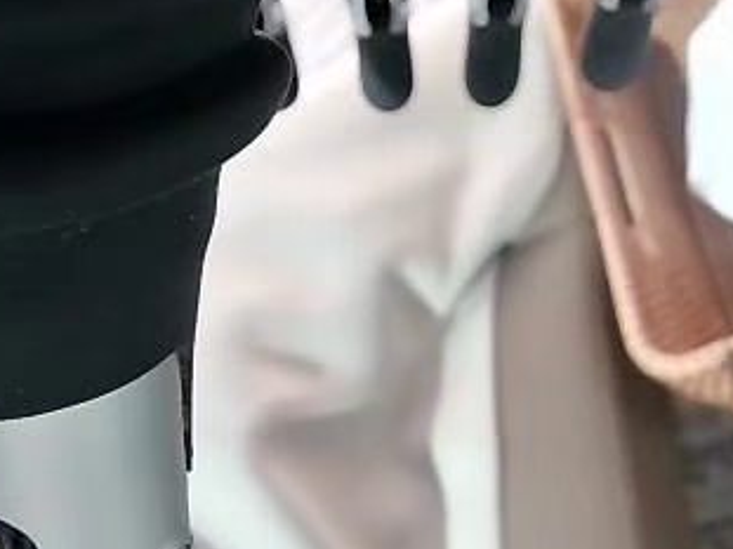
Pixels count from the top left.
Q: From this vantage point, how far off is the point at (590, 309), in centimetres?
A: 41.1 centimetres
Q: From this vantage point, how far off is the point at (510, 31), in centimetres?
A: 16.0 centimetres
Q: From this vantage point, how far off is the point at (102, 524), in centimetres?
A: 6.9 centimetres
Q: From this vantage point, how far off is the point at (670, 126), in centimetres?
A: 47.7 centimetres
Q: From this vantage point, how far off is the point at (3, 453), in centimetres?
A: 6.1 centimetres
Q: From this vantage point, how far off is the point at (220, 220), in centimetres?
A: 40.3 centimetres
